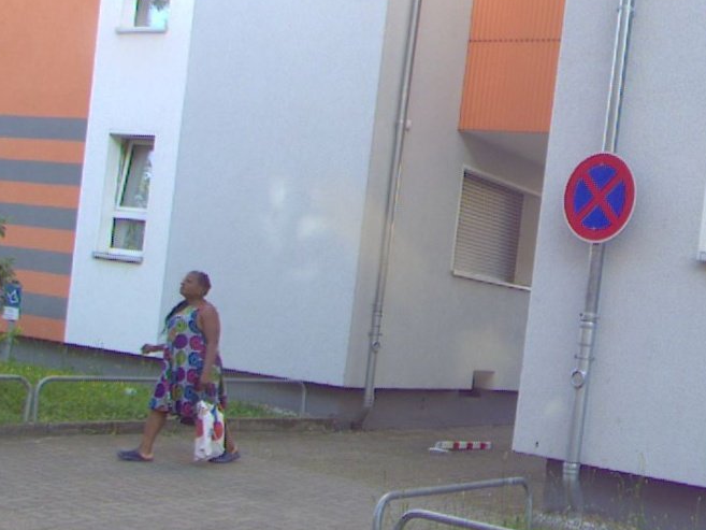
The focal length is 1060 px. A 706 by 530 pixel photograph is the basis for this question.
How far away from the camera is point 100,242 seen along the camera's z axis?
14.9m

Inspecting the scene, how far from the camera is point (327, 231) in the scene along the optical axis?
1252 centimetres

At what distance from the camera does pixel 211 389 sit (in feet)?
29.8

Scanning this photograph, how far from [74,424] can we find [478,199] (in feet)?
20.8

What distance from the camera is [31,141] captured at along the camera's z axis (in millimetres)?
15798

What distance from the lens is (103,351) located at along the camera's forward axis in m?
14.6

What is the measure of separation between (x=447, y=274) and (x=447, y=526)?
21.1ft

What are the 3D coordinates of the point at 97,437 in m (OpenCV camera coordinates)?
(-2.25, 1.53, 10.38)

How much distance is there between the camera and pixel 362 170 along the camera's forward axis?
12.3m

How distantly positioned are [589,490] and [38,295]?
33.1ft

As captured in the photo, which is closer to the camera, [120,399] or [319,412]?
[120,399]

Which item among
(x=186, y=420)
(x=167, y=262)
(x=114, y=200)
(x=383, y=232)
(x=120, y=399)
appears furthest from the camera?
(x=114, y=200)

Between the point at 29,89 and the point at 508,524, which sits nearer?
the point at 508,524

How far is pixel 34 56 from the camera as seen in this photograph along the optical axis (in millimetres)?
15907

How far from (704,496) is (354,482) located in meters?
3.32

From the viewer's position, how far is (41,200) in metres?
15.6

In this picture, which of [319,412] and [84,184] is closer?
[319,412]

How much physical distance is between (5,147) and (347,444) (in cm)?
719

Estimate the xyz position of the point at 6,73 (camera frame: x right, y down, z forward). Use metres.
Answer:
(-4.50, -2.43, 16.22)

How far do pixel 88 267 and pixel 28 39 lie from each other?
10.7 ft

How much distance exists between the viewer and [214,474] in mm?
8955

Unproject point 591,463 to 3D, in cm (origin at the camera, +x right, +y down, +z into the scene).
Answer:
(160, 129, 701)

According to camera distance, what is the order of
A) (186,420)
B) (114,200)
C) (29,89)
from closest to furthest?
1. (186,420)
2. (114,200)
3. (29,89)
